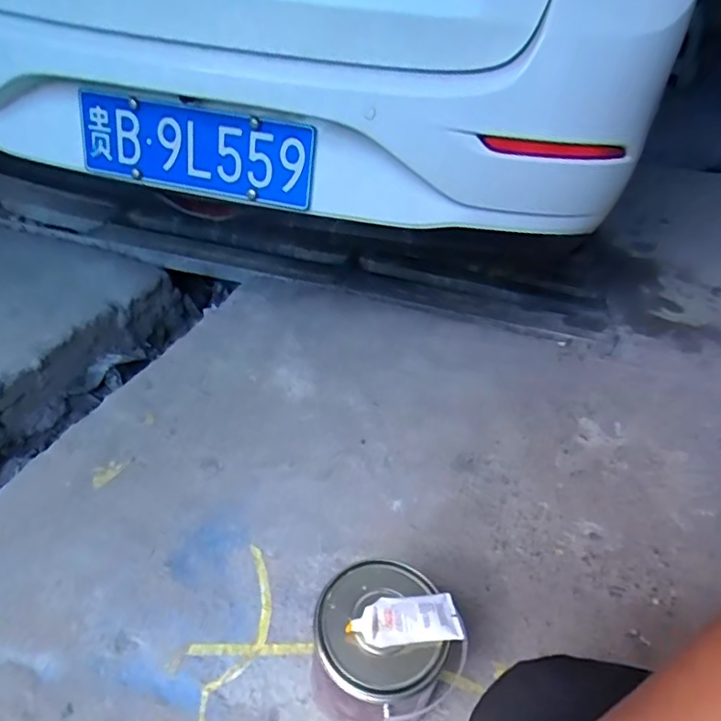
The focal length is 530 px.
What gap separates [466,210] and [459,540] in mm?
565

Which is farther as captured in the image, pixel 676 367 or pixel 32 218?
pixel 32 218

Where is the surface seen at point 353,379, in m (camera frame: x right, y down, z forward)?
(-0.016, 0.043, 1.227)

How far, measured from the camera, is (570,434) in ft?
3.723

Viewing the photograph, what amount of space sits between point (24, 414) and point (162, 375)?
0.368 meters

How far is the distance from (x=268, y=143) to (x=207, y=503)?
626mm

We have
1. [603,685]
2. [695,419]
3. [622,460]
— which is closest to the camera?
[603,685]

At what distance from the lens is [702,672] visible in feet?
0.946

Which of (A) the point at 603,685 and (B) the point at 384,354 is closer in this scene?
(A) the point at 603,685

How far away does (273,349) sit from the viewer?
50.11 inches

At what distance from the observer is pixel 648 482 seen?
41.17 inches

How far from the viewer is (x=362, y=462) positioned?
40.12 inches

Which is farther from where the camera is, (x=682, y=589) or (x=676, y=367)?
(x=676, y=367)

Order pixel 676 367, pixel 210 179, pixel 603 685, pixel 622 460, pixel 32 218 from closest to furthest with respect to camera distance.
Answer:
pixel 603 685 < pixel 210 179 < pixel 622 460 < pixel 676 367 < pixel 32 218

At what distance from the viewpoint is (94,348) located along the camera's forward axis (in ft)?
4.512

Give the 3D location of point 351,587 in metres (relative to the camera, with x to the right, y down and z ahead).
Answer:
(-0.010, 0.271, 0.635)

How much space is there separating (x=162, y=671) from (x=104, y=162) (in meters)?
0.865

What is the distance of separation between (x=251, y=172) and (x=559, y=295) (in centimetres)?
111.3

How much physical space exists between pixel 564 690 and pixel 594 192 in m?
0.805

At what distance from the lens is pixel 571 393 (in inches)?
48.89

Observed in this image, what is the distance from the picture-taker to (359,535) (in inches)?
34.93

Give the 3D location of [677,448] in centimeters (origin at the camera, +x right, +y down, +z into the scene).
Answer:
(67.3, 18.6, 113.1)

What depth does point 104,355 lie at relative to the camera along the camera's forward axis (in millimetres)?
1398
